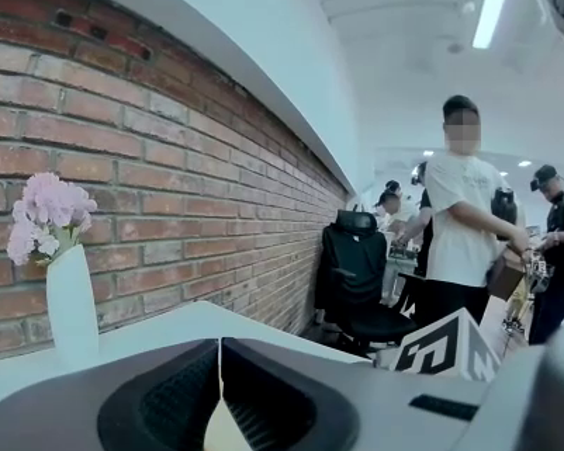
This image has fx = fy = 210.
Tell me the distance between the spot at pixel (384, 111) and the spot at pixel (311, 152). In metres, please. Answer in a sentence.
The distance of the spot at pixel (384, 111) from the spot at pixel (311, 152) is about 2.34 meters.

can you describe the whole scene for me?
a gripper sits at the bottom of the view over a white surface, with pink flowers in a white vase to the left against a brick wall. further back there's a black office chair, and a person in a white t-shirt stands holding a brown object. more people are behind them, some wearing headgear, in a white room with ceiling lights.

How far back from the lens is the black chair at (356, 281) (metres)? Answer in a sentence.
From the viewpoint of this photo, the black chair at (356, 281) is 1.51 meters away.

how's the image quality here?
it's bright but a bit soft, with strong wide-angle distortion.

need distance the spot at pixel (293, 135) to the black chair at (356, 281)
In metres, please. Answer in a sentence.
The black chair at (356, 281) lies at a distance from the spot at pixel (293, 135) of about 1.06 meters.

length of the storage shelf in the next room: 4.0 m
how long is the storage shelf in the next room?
the storage shelf is 4.0 m long.

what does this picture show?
it's a wide-angle view past a dark gripper of a room with a brick wall, a vase of flowers, an office chair and several people.

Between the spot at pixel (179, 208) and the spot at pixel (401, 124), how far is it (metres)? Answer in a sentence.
The distance separating the spot at pixel (401, 124) and the spot at pixel (179, 208) is roughly 3.51 meters.

